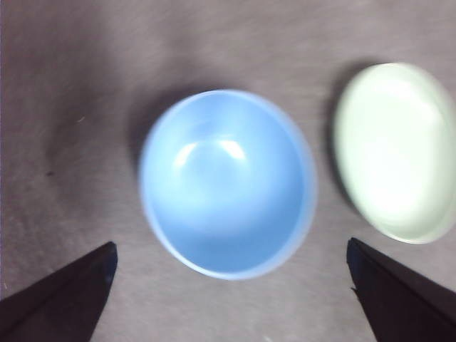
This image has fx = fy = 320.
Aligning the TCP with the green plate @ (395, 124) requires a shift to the right.
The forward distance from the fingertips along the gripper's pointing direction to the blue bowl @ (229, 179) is 16.3 cm.
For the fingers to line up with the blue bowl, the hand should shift 0.5 cm left.
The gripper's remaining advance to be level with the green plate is 27.8 cm.
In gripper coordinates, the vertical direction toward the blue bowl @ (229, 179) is down.
